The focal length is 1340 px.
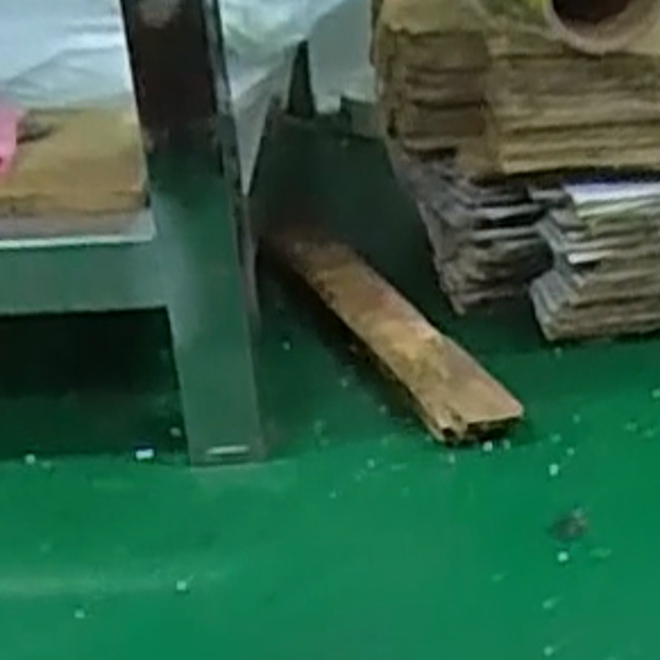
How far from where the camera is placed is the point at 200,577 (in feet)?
2.755

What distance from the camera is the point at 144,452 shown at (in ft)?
3.141

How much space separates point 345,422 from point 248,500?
0.093m

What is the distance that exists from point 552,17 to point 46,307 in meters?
0.377

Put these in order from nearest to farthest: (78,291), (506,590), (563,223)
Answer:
1. (506,590)
2. (78,291)
3. (563,223)

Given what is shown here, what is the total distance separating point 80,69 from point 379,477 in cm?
38.0

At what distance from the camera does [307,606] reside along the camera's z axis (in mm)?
810

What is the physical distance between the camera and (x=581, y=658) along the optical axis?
73.6cm

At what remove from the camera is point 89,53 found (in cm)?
99.7

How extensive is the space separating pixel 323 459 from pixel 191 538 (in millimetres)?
109

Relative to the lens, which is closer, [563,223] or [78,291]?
[78,291]

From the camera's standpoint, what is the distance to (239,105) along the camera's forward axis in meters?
1.102

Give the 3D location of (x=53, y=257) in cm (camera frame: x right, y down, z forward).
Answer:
(-17.1, -4.5, 86.1)

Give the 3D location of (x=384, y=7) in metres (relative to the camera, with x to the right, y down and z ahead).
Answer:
(0.042, -0.248, 1.045)

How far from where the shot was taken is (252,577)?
0.842m

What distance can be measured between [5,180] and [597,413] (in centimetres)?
42.9

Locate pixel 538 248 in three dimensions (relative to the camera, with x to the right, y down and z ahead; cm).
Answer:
(15.8, -6.2, 101.2)

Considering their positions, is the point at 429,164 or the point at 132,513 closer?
the point at 132,513

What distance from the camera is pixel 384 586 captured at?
2.686 feet

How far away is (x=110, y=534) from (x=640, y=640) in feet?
1.170

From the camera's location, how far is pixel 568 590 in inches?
31.13

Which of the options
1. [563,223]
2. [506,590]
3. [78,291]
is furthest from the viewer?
[563,223]

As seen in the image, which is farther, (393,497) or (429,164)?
(429,164)
